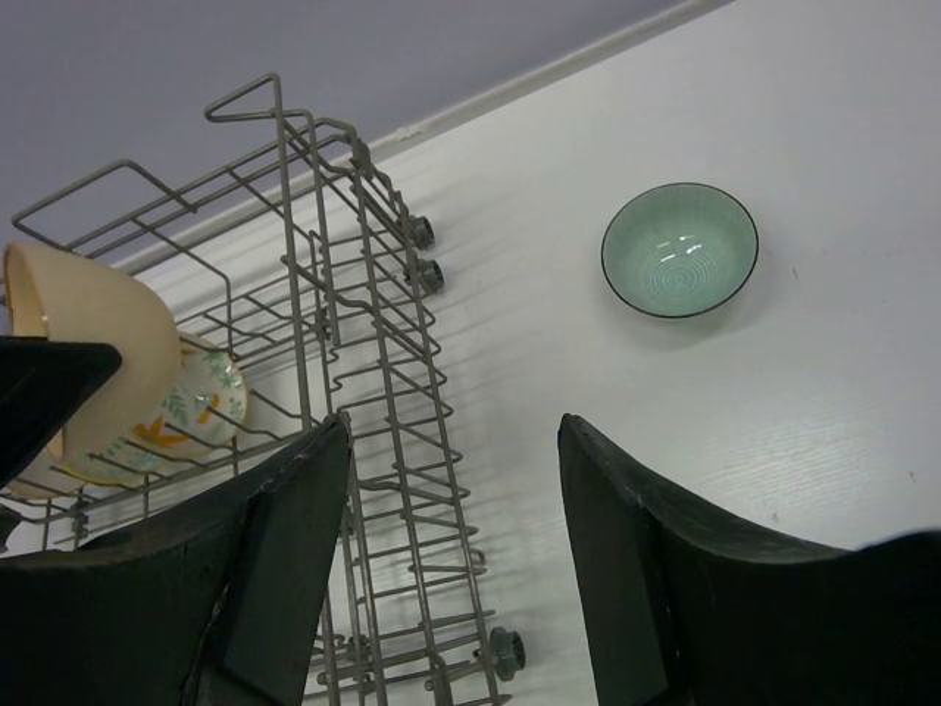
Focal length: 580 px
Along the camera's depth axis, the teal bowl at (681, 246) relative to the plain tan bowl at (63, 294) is farther.
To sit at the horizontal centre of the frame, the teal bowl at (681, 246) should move left.
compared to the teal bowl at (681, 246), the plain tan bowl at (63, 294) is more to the left in this shot.
